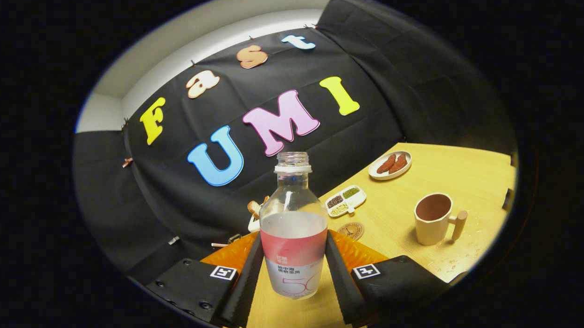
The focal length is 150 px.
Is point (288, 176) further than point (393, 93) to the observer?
No

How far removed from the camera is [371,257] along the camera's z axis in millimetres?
79

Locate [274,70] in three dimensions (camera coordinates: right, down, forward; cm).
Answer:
(-11.1, -66.9, 77.9)

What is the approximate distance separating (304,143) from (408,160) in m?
0.527

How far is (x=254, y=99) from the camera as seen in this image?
765mm

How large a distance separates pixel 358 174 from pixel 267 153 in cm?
47.4

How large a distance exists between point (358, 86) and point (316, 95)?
1.112ft

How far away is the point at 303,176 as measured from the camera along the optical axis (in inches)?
4.80

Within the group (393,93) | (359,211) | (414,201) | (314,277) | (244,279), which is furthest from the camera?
(393,93)

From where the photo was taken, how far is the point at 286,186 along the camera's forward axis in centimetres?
12.2

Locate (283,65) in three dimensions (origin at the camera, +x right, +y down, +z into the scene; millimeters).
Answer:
(-61, -727, 785)

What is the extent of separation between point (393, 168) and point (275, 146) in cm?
57.4

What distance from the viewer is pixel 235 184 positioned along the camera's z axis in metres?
0.752

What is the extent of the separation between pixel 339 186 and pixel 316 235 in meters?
0.649

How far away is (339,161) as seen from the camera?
818 millimetres

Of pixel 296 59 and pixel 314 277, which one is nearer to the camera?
pixel 314 277

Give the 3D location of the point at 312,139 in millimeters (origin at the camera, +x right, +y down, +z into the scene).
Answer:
(107, -150, 798)

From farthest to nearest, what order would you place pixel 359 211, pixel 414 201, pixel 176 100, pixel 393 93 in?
1. pixel 393 93
2. pixel 176 100
3. pixel 359 211
4. pixel 414 201

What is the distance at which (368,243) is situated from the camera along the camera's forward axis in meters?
0.292

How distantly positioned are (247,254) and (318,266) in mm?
69

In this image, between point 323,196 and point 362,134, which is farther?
point 362,134

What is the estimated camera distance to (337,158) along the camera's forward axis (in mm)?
816

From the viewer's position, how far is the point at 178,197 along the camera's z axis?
2.320 ft
